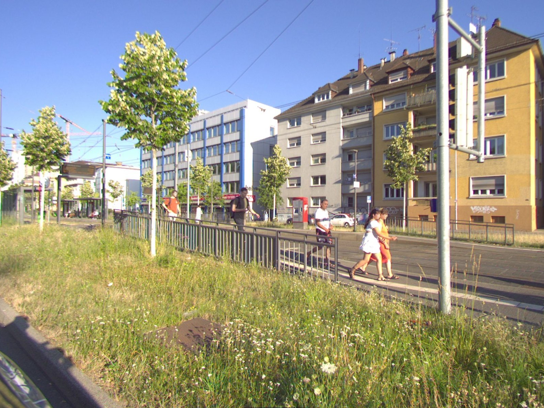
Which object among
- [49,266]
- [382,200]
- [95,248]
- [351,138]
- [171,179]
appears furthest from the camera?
[171,179]

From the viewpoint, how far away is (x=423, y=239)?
15445 mm

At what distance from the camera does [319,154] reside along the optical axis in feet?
146

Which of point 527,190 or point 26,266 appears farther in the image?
point 527,190

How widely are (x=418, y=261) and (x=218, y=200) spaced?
168ft

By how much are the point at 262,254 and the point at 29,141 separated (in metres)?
12.9

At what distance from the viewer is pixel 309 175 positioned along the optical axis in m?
45.5

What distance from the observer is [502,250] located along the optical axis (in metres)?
12.4

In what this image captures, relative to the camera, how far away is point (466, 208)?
29.9m

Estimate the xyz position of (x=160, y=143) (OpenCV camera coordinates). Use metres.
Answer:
(-2.60, -1.36, 7.97)

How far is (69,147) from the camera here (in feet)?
50.7

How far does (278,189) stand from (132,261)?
1841cm

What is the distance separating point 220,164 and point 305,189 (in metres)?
19.0

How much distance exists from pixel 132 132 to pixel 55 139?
9674 millimetres

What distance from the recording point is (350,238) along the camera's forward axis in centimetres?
1632

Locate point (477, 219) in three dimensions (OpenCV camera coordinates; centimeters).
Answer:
(1818, 134, 2943)

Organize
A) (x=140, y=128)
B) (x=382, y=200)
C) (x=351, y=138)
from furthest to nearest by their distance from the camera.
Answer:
1. (x=351, y=138)
2. (x=382, y=200)
3. (x=140, y=128)

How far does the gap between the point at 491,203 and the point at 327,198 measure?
1885cm

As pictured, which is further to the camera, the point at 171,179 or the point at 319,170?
the point at 171,179

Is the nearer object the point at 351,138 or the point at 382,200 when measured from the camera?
the point at 382,200

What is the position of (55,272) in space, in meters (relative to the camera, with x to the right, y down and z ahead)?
(-4.58, 1.41, 7.34)

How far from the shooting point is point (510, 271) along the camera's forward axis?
25.7 feet

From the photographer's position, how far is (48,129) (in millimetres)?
14768
